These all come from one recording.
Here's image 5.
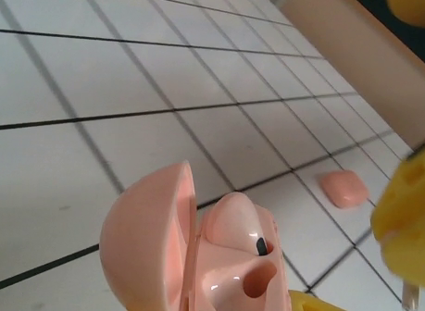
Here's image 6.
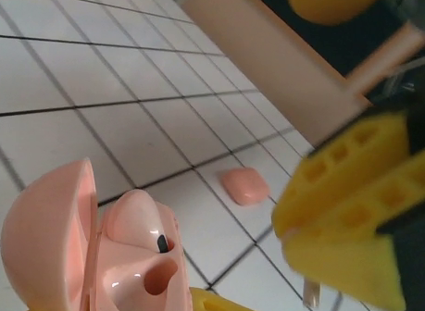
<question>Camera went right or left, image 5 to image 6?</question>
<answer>right</answer>
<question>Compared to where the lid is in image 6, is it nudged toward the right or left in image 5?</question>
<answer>right</answer>
